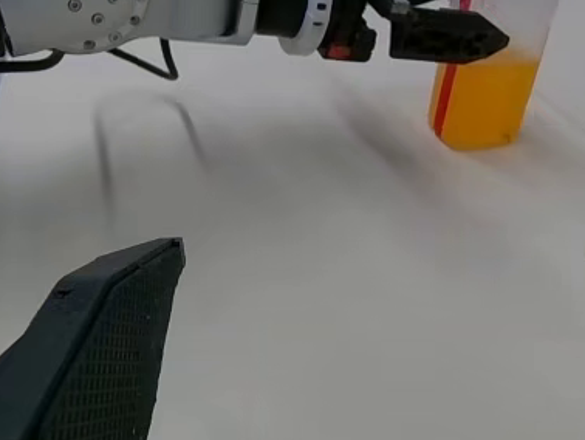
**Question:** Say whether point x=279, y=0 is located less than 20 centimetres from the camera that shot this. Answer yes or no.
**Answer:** no

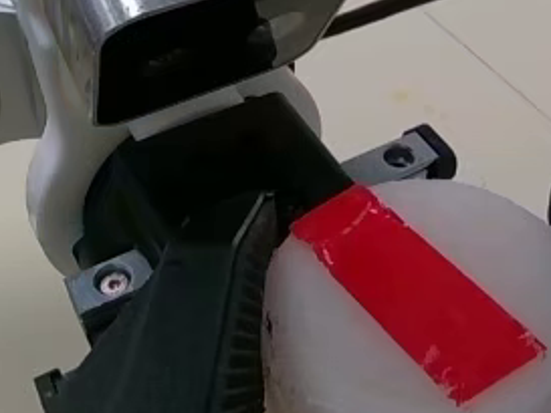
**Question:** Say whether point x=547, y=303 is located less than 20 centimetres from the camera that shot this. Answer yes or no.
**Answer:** yes

